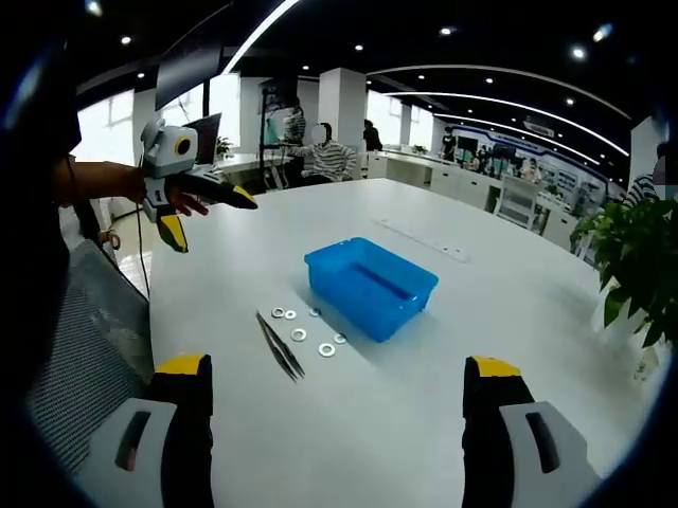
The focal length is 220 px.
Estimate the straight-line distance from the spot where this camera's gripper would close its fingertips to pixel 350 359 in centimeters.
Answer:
12.6

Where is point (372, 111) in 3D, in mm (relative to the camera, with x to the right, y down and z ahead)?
(780, -3576, 4549)

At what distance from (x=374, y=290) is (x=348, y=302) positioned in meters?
0.081

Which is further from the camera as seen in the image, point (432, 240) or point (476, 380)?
point (432, 240)

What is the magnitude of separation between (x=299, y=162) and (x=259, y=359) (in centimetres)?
245.3

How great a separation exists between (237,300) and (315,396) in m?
0.191

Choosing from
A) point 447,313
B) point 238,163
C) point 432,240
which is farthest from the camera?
point 238,163

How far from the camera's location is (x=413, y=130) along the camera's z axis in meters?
5.351

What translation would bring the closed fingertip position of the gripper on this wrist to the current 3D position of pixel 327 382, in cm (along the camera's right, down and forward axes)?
(-1.7, 6.9, 8.5)

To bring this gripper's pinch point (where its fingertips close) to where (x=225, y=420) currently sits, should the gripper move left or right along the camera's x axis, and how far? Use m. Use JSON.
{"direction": "left", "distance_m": 0.116}

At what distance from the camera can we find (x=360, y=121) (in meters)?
3.965

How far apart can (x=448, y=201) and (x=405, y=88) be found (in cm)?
508.0

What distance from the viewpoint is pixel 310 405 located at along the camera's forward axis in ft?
0.606

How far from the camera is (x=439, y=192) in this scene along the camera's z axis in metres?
2.495

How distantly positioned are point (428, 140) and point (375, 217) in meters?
6.574

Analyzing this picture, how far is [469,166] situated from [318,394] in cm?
507.5

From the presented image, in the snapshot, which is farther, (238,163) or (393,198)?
(238,163)

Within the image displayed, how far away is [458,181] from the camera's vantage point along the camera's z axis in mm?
2265

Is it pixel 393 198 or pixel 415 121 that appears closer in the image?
pixel 393 198

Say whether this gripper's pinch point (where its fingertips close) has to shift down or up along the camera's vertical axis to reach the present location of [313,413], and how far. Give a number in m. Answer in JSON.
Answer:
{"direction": "down", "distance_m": 0.087}

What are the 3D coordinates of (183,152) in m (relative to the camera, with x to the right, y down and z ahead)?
(-0.174, -0.118, 0.183)

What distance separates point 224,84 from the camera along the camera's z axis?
2769 millimetres

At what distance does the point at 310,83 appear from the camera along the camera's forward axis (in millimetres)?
3647

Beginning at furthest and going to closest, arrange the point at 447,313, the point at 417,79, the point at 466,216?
the point at 417,79 > the point at 466,216 > the point at 447,313

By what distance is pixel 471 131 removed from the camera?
4948 mm

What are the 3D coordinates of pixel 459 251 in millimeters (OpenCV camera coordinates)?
(289, -18, 491)

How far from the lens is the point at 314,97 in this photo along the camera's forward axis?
3.844 meters
